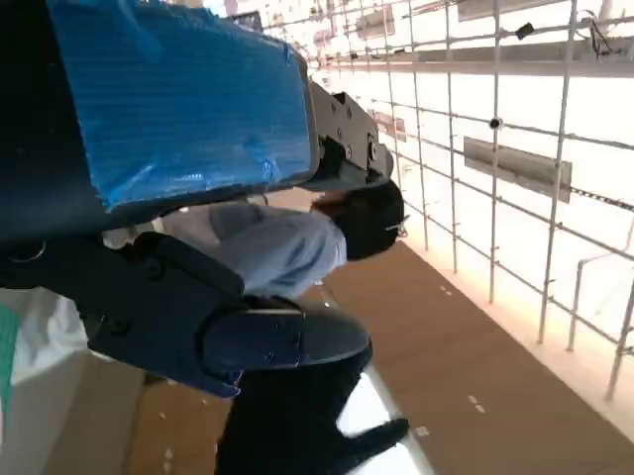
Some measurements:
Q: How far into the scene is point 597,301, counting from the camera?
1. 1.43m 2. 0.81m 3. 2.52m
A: 3. 2.52m
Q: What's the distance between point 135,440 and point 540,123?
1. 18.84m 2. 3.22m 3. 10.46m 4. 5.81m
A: 2. 3.22m
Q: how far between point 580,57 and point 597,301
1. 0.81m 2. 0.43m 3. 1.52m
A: 3. 1.52m
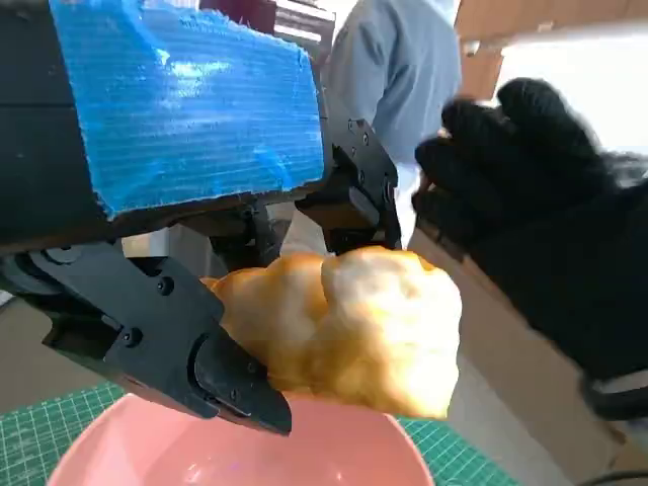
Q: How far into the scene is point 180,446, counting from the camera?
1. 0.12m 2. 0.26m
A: 2. 0.26m
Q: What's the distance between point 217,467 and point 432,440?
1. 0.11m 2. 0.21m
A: 2. 0.21m
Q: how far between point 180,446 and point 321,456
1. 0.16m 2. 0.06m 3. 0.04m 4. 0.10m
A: 4. 0.10m
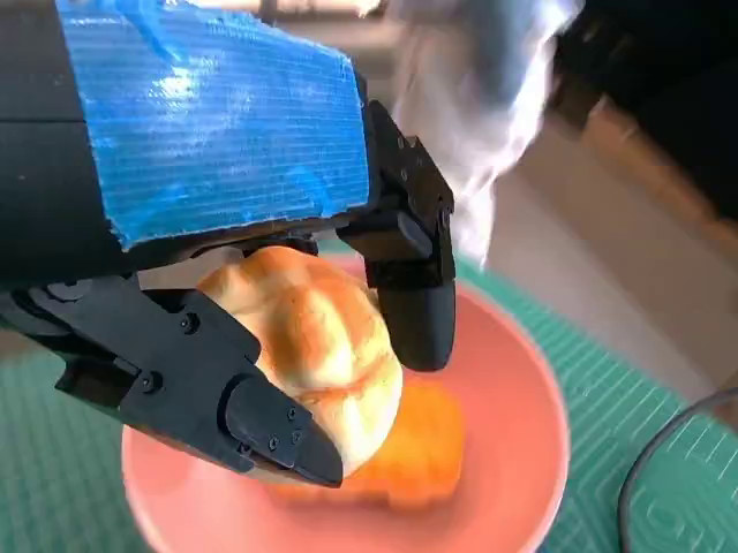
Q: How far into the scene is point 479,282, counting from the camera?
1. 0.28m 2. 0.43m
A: 2. 0.43m
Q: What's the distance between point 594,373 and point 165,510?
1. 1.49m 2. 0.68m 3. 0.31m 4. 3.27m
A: 3. 0.31m
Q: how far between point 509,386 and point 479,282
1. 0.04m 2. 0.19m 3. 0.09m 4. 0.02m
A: 2. 0.19m
